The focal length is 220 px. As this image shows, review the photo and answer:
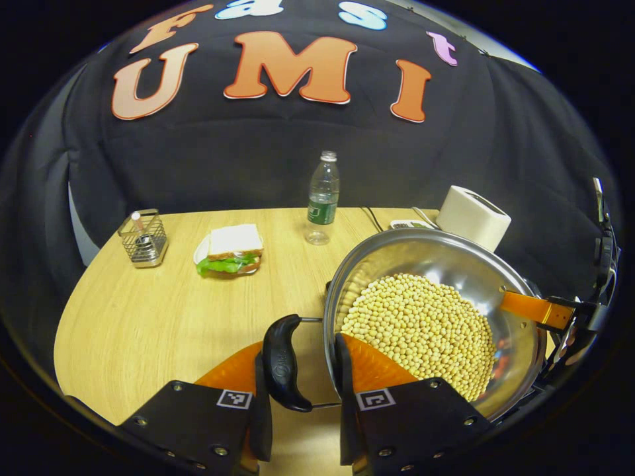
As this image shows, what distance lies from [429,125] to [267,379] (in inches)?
32.33

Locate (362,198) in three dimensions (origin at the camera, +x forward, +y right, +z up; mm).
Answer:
(705, 159, 155)

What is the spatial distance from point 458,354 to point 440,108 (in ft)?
2.626

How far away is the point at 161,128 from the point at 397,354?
78.2 cm

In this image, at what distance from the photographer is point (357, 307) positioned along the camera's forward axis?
0.719 feet

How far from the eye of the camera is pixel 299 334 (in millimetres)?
278

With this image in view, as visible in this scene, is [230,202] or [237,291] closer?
[237,291]

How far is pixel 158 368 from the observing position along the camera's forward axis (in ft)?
0.561

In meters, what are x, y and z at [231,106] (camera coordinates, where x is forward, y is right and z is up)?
(0.436, -0.228, 0.416)

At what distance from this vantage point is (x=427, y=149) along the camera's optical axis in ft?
2.019

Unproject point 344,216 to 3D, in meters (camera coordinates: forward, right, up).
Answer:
(0.608, 0.079, 0.071)

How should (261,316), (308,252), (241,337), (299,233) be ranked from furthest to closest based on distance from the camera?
(299,233) → (308,252) → (261,316) → (241,337)

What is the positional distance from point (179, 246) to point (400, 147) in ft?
2.379

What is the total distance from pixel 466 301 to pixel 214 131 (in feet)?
2.358

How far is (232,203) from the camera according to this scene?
2.065 ft

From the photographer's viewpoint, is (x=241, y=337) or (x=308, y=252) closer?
(x=241, y=337)

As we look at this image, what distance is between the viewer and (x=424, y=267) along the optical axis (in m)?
0.271

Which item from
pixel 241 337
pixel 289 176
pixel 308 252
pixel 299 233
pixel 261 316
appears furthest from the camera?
pixel 289 176

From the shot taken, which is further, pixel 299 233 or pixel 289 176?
pixel 289 176

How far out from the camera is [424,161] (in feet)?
2.118

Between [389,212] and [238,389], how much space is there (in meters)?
0.679

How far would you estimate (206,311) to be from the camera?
28.3 centimetres

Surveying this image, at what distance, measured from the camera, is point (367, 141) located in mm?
577
